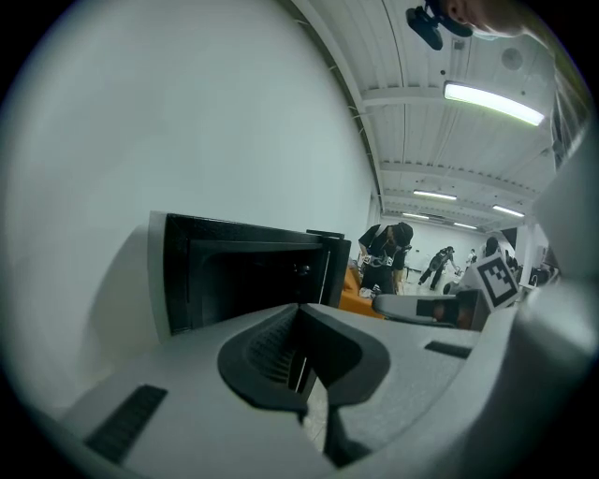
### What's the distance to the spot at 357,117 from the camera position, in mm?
I'd estimate 1529 mm.

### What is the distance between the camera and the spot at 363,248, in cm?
Maybe 158.6 cm.

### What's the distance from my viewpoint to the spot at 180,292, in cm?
It's 10.0 cm away.

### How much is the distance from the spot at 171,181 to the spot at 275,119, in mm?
Approximately 565 mm.

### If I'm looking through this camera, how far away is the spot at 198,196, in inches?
Estimated at 16.3 in.

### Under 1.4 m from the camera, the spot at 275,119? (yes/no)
yes

